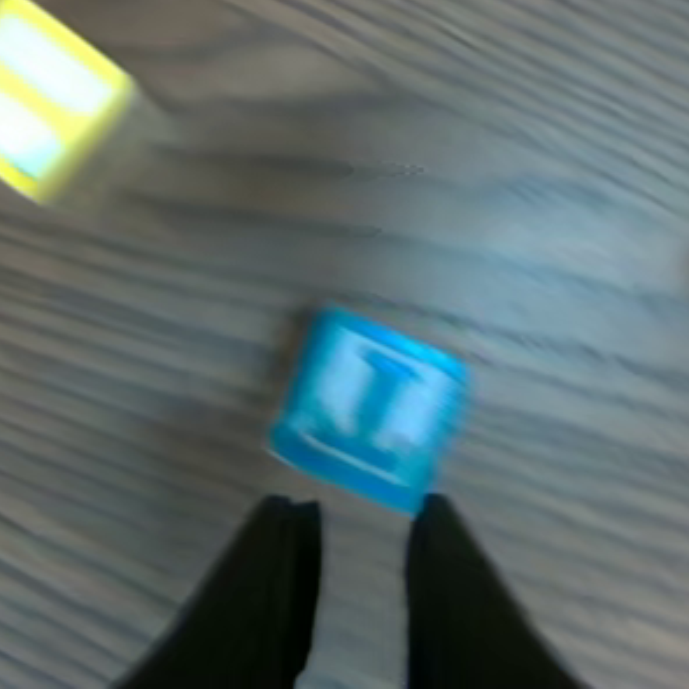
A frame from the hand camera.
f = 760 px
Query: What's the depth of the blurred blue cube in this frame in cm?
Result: 14.4
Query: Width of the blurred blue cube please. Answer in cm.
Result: 3.2
